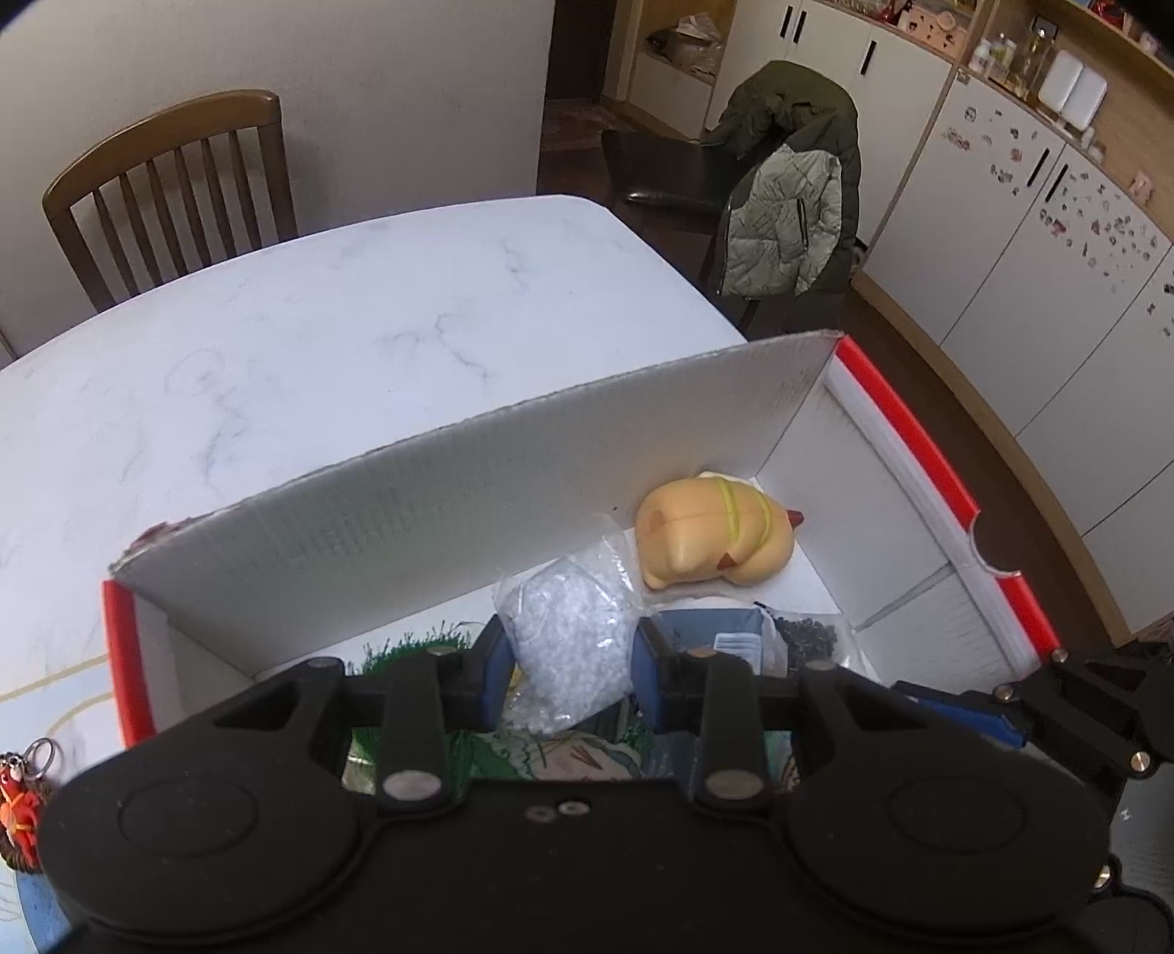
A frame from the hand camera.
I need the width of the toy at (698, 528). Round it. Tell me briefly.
Roughly 4 centimeters.
